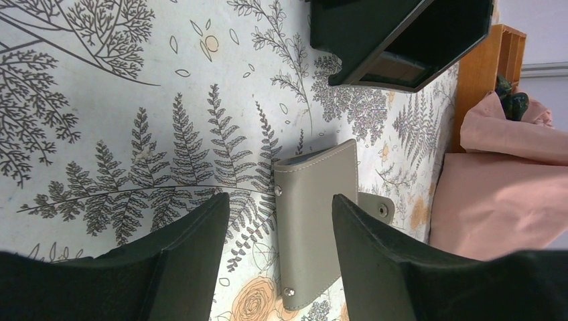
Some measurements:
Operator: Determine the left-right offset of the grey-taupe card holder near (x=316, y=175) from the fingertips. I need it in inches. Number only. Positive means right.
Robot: 0.9
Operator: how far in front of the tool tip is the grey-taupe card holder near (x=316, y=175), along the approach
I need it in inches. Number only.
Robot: 1.2
